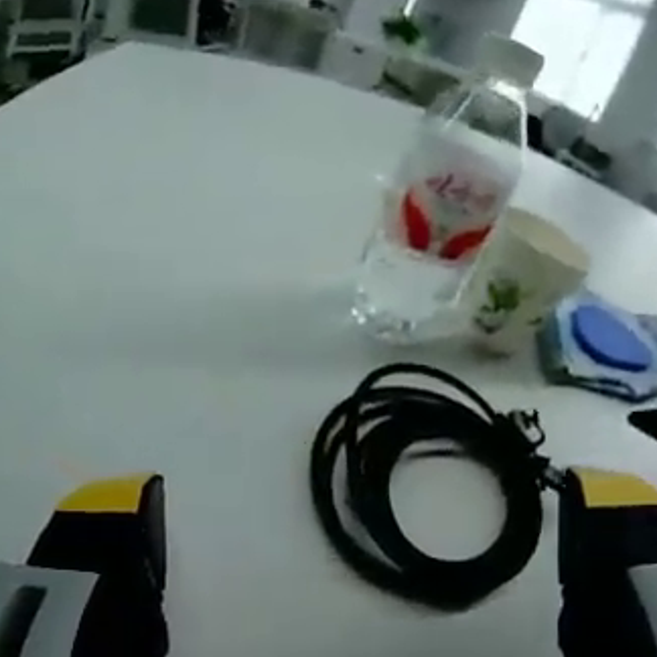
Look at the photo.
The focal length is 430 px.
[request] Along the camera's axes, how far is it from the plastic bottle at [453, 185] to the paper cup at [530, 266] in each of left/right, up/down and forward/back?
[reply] Right 5.6 centimeters, down 3.4 centimeters and forward 4.2 centimeters
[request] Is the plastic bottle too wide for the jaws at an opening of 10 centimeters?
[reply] No
